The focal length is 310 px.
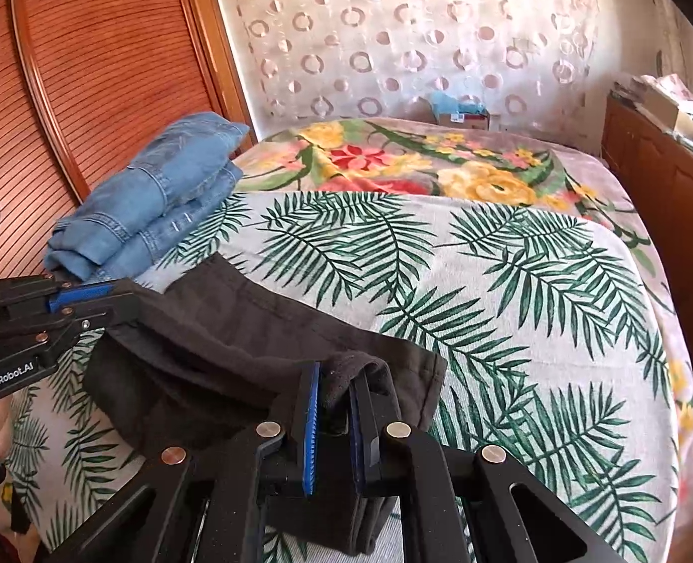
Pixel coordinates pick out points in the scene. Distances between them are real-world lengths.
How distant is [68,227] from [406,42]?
1.897 meters

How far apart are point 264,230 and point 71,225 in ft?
0.791

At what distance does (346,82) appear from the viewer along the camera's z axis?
5.555ft

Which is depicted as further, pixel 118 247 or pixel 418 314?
pixel 118 247

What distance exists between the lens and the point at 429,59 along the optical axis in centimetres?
145.7

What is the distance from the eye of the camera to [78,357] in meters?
0.224

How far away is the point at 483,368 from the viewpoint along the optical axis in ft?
0.597

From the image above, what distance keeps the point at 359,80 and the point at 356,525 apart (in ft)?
6.788

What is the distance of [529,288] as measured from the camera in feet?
0.723

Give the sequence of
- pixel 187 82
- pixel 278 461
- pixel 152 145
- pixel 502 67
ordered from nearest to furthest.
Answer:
pixel 278 461, pixel 152 145, pixel 187 82, pixel 502 67

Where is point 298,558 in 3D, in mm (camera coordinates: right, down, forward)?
(-23, 143, 113)

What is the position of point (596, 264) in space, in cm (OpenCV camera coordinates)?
(23.4, -1.9, 22.3)

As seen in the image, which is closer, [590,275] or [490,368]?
[490,368]

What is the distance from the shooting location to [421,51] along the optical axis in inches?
56.41

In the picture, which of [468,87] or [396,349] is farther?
[468,87]

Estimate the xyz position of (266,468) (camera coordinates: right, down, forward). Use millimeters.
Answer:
(-19, 45, 64)

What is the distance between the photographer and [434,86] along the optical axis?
156.7 centimetres

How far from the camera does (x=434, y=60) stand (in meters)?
1.455

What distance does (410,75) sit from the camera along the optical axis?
61.47 inches

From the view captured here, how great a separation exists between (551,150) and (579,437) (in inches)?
49.69

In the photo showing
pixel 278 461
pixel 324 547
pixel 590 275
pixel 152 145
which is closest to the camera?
pixel 278 461

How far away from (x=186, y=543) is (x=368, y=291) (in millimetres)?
213

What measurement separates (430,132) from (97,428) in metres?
1.336
